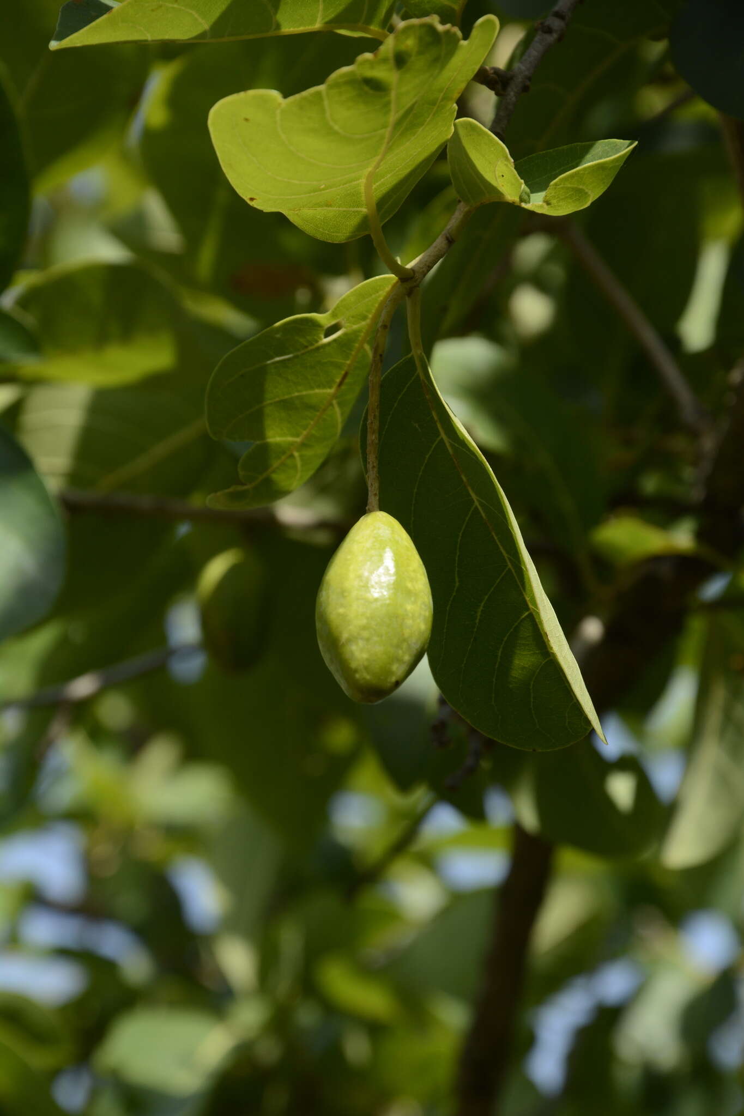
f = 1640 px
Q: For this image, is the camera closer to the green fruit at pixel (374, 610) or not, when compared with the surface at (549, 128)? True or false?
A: true
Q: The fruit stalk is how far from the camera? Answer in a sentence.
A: Looking through the camera, the fruit stalk is about 33.4 centimetres away.
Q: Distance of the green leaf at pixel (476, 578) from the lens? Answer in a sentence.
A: The green leaf at pixel (476, 578) lies at roughly 33.9 centimetres from the camera.
